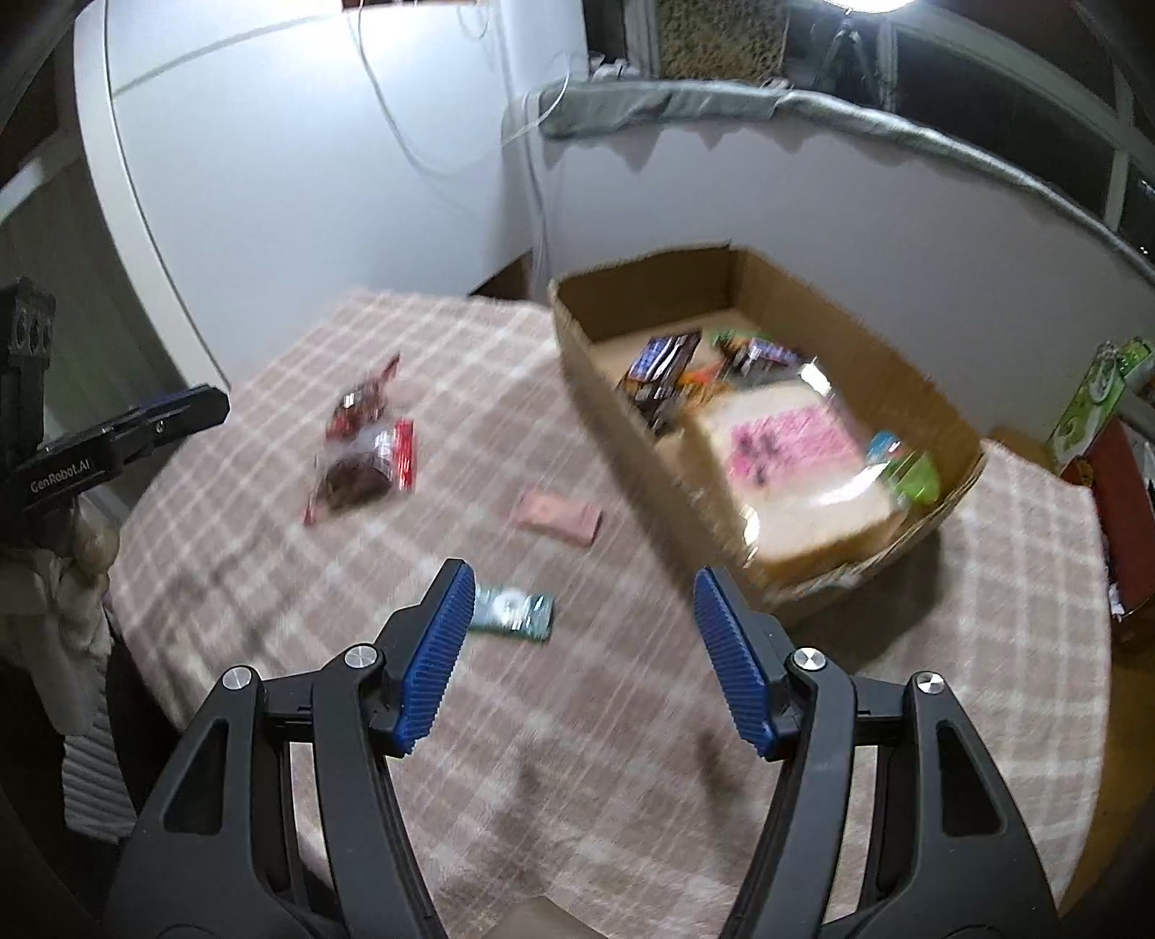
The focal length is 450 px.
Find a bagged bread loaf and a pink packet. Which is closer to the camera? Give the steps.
Bagged bread loaf: pixel (784, 474), depth ≈ 19.2 cm
Pink packet: pixel (547, 513), depth ≈ 23.6 cm
Compare the depths: 19.2 < 23.6
Closer: bagged bread loaf
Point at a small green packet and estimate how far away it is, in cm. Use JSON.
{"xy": [511, 611], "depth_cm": 20.0}
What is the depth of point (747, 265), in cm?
31.8
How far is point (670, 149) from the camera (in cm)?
56.4
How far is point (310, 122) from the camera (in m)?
0.34
